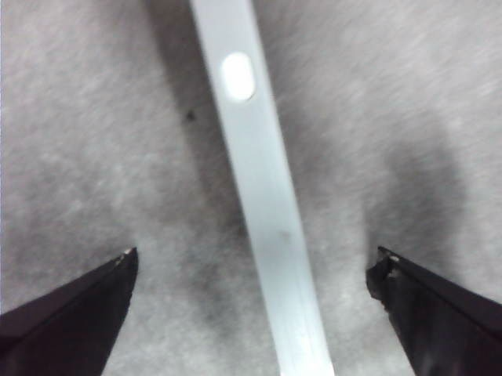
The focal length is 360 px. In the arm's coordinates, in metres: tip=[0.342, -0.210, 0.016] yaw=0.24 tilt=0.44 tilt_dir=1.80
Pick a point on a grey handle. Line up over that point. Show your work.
Grey handle: pixel (262, 212)
Spot straight below the gripper: (256, 260)
Gap right in the image ~ 0.002 m
Gap up in the image ~ 0.018 m
Image right, in the arm's axes = (cos(yaw), sin(yaw)) = (cos(0.24), sin(0.24)) = (0.971, 0.238)
Image up, in the arm's axes = (-sin(yaw), cos(yaw)) = (-0.238, 0.971)
Move = gap right * image right + gap up * image up = 0.002 * (0.971, 0.238) + 0.018 * (-0.238, 0.971) = (-0.002, 0.018) m
New position = tip + move = (0.342, -0.210) + (-0.002, 0.018) = (0.340, -0.192) m
Distance to move = sqrt((-0.002)**2 + 0.018**2) = 0.018 m
Lined up before the move (within 0.02 m)? 0.018 < 0.02, so yes
